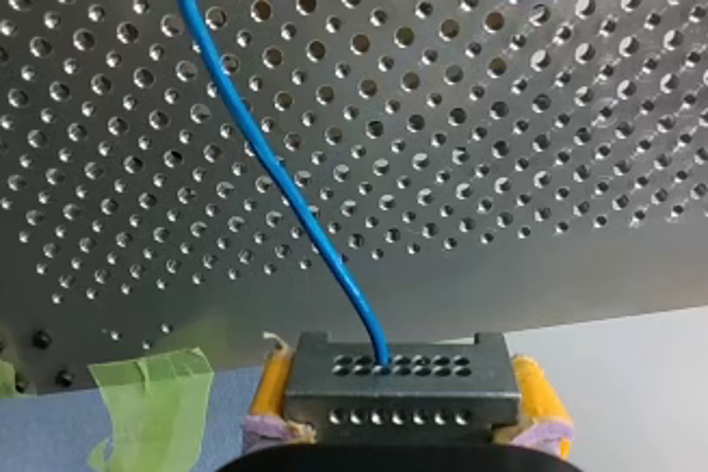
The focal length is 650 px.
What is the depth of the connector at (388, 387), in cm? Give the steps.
True size: about 4.0 cm
Edge pixels: (286, 387), (520, 389)
Size in pixels = sqrt((520 - 286)^2 + (389 - 387)^2) = 234 px
Distance = focal length * true size / size in pixels = 650 * 4.0 / 234 = 11.1 cm
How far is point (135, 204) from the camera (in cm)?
33.3
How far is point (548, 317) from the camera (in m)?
0.381
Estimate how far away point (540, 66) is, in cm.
30.2
